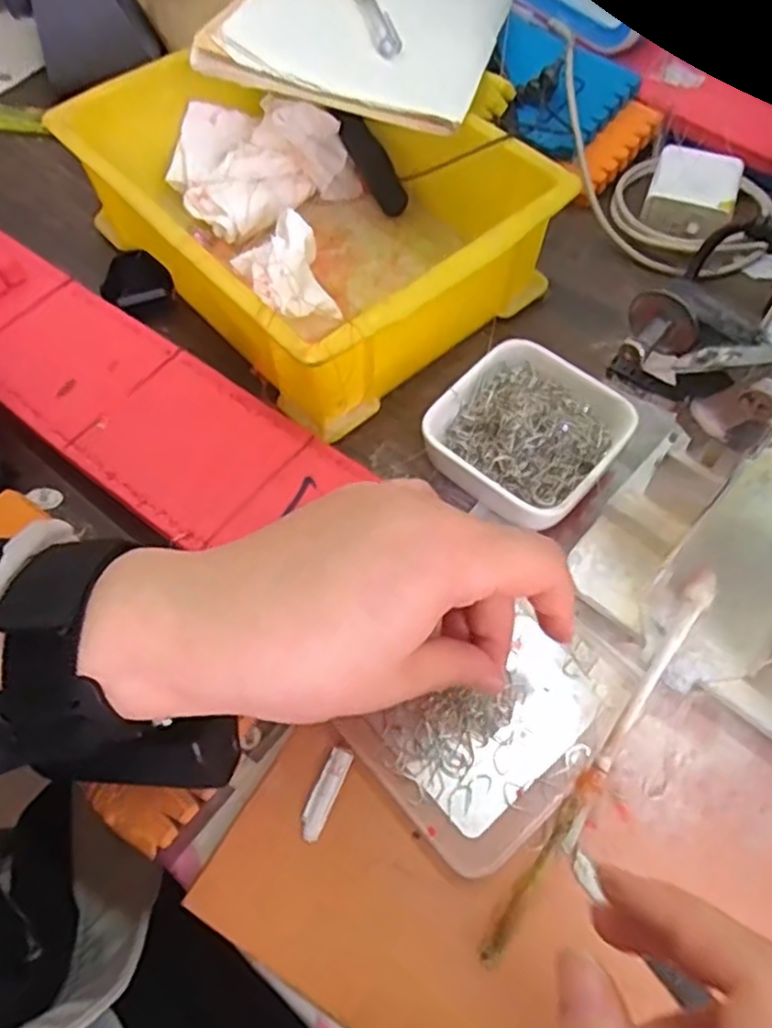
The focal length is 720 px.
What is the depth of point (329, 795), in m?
0.281
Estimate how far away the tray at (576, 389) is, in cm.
35.0
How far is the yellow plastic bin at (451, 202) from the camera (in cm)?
40.8
